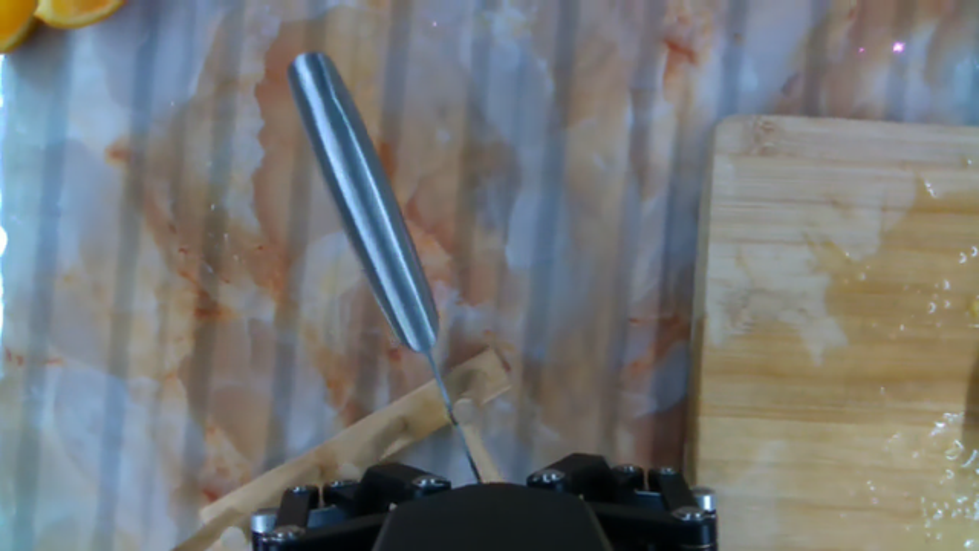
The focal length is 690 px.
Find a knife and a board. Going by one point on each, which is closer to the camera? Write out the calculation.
Knife: pixel (367, 230), depth ≈ 23.6 cm
Board: pixel (834, 337), depth ≈ 32.0 cm
Comparison: 23.6 < 32.0
Closer to the camera: knife
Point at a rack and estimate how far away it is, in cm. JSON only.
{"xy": [352, 444], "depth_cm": 33.5}
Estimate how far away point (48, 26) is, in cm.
33.3
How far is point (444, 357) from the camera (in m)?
0.338
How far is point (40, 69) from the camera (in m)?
0.334
